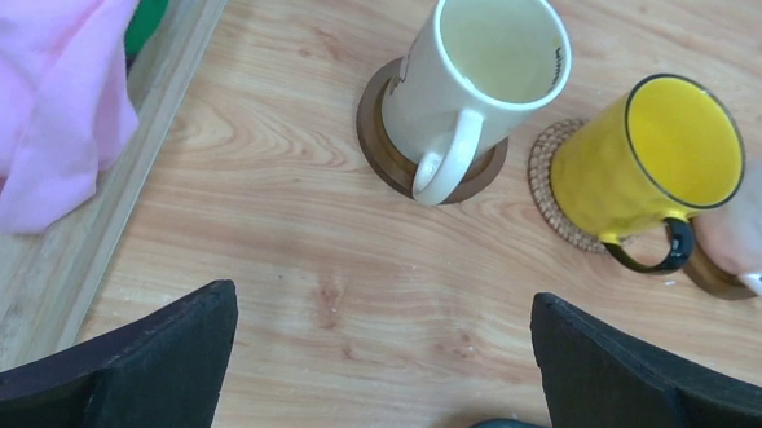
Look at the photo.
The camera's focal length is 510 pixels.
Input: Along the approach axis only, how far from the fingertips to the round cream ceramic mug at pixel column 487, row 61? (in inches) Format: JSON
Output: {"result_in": 8.3}
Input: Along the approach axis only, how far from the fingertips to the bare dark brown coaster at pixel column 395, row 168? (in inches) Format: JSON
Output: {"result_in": 6.5}
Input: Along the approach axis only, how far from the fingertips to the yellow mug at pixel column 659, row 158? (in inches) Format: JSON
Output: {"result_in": 7.4}
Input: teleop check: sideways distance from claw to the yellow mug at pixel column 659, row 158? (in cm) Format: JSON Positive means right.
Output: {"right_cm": 18.7}
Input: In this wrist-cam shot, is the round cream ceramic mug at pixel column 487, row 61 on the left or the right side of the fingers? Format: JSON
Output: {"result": "right"}
